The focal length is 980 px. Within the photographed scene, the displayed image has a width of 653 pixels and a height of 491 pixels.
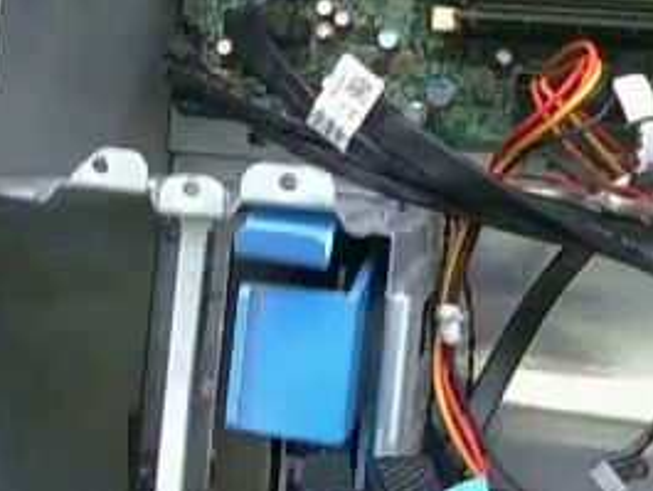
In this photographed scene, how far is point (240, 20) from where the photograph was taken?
27.4 centimetres

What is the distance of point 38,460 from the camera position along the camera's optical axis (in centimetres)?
26.1

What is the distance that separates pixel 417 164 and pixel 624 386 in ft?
0.41

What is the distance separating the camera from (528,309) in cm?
28.2

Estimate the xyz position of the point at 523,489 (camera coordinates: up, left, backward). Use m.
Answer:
(-0.078, -0.063, -0.329)

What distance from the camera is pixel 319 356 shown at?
17.7 centimetres

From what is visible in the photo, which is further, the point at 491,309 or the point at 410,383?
the point at 491,309

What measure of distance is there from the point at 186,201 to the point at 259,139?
155 mm

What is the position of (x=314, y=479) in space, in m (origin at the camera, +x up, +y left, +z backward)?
(-0.036, 0.002, -0.157)

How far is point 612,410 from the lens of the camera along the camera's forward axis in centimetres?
32.1

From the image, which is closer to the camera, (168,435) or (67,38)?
(168,435)

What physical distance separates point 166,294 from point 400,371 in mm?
174

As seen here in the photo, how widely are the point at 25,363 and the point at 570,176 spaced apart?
146mm

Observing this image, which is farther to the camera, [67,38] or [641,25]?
[641,25]

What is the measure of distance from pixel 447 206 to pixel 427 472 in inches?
3.95

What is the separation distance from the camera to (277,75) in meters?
0.25

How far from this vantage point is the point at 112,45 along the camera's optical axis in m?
0.27

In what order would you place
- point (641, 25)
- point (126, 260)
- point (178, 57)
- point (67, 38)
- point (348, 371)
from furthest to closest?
point (126, 260) > point (178, 57) > point (641, 25) > point (67, 38) > point (348, 371)

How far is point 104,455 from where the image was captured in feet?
1.01

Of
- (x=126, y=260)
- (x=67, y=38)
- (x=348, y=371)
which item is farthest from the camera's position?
(x=126, y=260)

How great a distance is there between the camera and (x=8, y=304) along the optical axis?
0.24 m

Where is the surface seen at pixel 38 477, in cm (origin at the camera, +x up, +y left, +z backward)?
(-6.0, 7.5, -26.2)

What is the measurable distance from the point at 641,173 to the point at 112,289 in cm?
16.0
